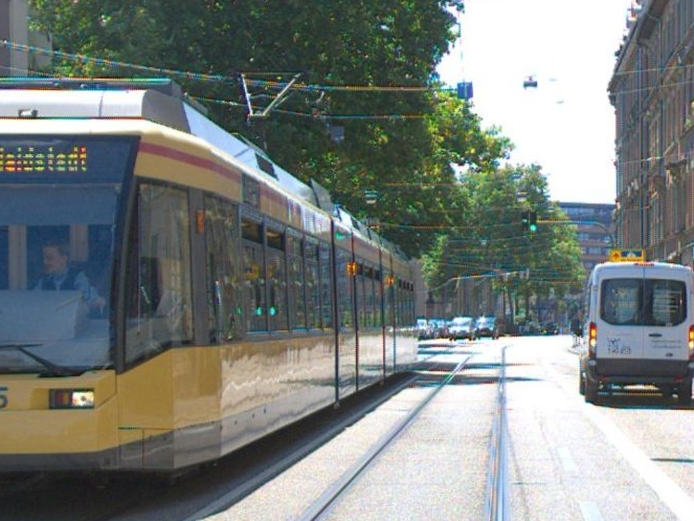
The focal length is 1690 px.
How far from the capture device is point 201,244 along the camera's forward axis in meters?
15.1

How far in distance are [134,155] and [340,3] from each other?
105 feet

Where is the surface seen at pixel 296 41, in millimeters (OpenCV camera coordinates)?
(-1324, -5648, 46643)

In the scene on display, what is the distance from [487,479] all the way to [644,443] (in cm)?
499

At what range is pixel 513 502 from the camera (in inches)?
558

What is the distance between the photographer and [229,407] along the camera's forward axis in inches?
615

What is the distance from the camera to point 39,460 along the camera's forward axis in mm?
13306

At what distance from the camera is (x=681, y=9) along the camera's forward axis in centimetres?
6235

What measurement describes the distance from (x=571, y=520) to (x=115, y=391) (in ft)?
12.0

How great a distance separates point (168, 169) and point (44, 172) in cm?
98

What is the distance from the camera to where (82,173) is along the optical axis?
1417 cm

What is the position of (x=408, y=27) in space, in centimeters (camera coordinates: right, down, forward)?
(191, -675, 5206)

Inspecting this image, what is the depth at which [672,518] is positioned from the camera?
1302 cm

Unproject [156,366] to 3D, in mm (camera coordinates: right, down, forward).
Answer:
(-1515, 811, 13899)

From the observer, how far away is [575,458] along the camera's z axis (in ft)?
61.3

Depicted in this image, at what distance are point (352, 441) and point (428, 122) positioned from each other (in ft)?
104

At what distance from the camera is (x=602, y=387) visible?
103 ft

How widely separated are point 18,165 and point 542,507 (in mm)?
5048
